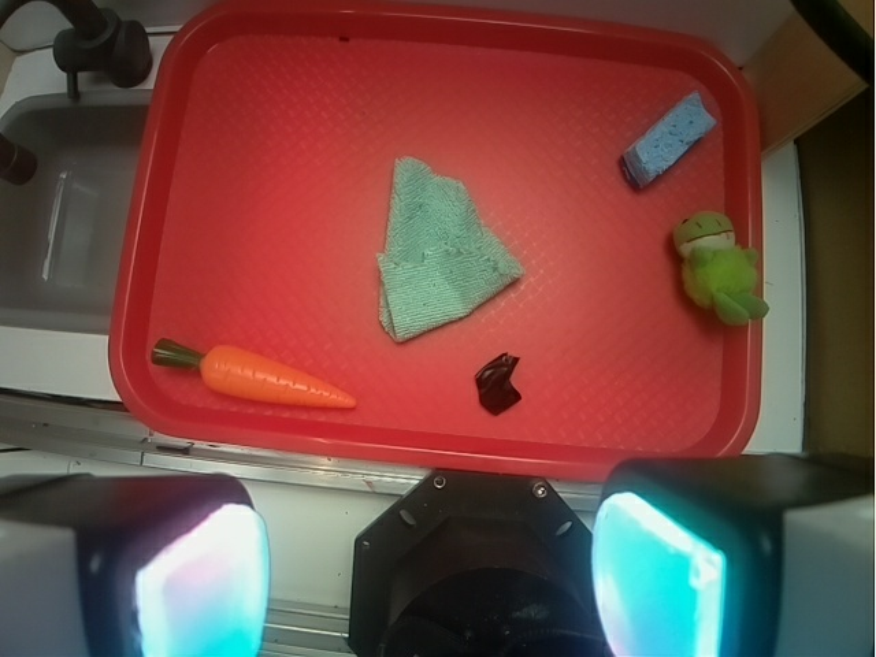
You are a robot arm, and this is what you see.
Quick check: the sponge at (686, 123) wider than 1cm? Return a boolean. true
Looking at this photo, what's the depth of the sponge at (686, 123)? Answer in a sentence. I'd say 28.2cm.
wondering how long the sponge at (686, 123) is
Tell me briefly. Approximately 7.0cm.
